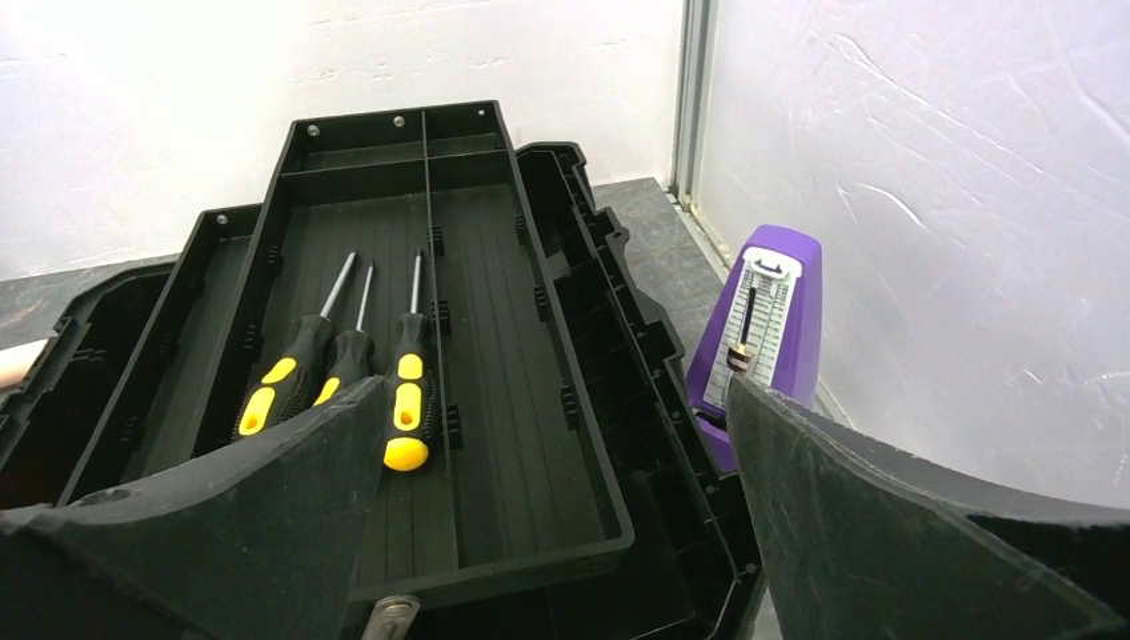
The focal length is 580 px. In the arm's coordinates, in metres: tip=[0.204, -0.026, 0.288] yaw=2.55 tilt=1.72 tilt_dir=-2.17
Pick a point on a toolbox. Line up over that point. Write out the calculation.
Toolbox: pixel (566, 514)
Where the gripper would land: (577, 550)
Offset right in the image ≈ -0.004 m
Offset up in the image ≈ 0.015 m
Image right, in the arm's axes = (cos(yaw), sin(yaw)) = (cos(2.55), sin(2.55)) = (-0.830, 0.558)
Image up, in the arm's axes = (-sin(yaw), cos(yaw)) = (-0.558, -0.830)
Move = offset right × image right + offset up × image up = -0.004 × (-0.830, 0.558) + 0.015 × (-0.558, -0.830) = (-0.005, -0.015) m
Goal = tip + move = (0.204, -0.026) + (-0.005, -0.015) = (0.199, -0.041) m
Length of the move = √((-0.005)² + (-0.015)²) = 0.016 m
Lined up before the move (within 0.02 m)? 0.016 < 0.02, so yes
